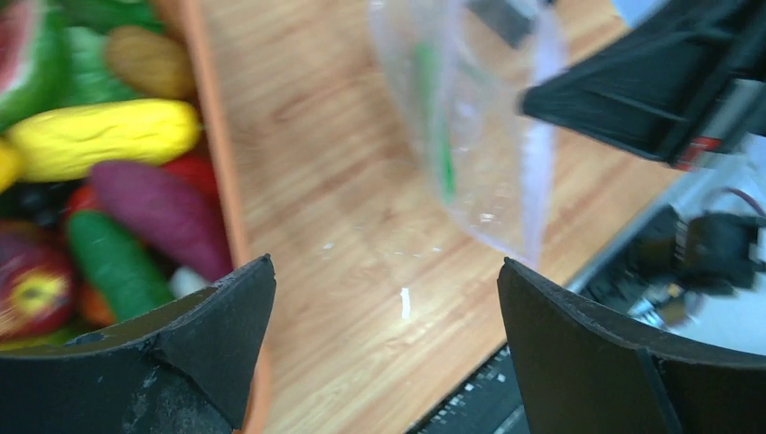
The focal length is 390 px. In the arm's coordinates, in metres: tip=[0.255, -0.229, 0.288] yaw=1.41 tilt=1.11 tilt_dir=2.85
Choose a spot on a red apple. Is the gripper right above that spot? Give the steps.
Red apple: pixel (38, 276)
Spot straight below the gripper: (319, 287)
Offset right in the image ≈ -0.173 m
Offset up in the image ≈ -0.002 m
Image right, in the arm's axes = (cos(yaw), sin(yaw)) = (cos(1.41), sin(1.41)) = (0.160, 0.987)
Image up, in the arm's axes = (-sin(yaw), cos(yaw)) = (-0.987, 0.160)
Move = offset right * image right + offset up * image up = -0.173 * (0.160, 0.987) + (-0.002) * (-0.987, 0.160) = (-0.026, -0.171) m
Target = tip + move = (0.255, -0.229) + (-0.026, -0.171) = (0.229, -0.400) m
Distance to move = sqrt((-0.026)^2 + (-0.171)^2) = 0.173 m
Lined up (within 0.02 m)? 0.173 >= 0.02, so no
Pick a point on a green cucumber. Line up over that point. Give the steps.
Green cucumber: pixel (120, 271)
Spot straight below the gripper: (319, 287)
Offset right in the image ≈ -0.136 m
Offset up in the image ≈ 0.002 m
Image right, in the arm's axes = (cos(yaw), sin(yaw)) = (cos(1.41), sin(1.41)) = (0.160, 0.987)
Image up, in the arm's axes = (-sin(yaw), cos(yaw)) = (-0.987, 0.160)
Move = offset right * image right + offset up * image up = -0.136 * (0.160, 0.987) + 0.002 * (-0.987, 0.160) = (-0.024, -0.134) m
Target = tip + move = (0.255, -0.229) + (-0.024, -0.134) = (0.231, -0.363) m
Distance to move = sqrt((-0.024)^2 + (-0.134)^2) = 0.136 m
Already lined up (within 0.02 m)? 0.136 >= 0.02, so no
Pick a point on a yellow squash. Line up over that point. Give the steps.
Yellow squash: pixel (142, 130)
Spot straight below the gripper: (319, 287)
Offset right in the image ≈ -0.135 m
Offset up in the image ≈ 0.096 m
Image right, in the arm's axes = (cos(yaw), sin(yaw)) = (cos(1.41), sin(1.41)) = (0.160, 0.987)
Image up, in the arm's axes = (-sin(yaw), cos(yaw)) = (-0.987, 0.160)
Move = offset right * image right + offset up * image up = -0.135 * (0.160, 0.987) + 0.096 * (-0.987, 0.160) = (-0.116, -0.118) m
Target = tip + move = (0.255, -0.229) + (-0.116, -0.118) = (0.139, -0.347) m
Distance to move = sqrt((-0.116)^2 + (-0.118)^2) = 0.165 m
Already lined up (within 0.02 m)? 0.165 >= 0.02, so no
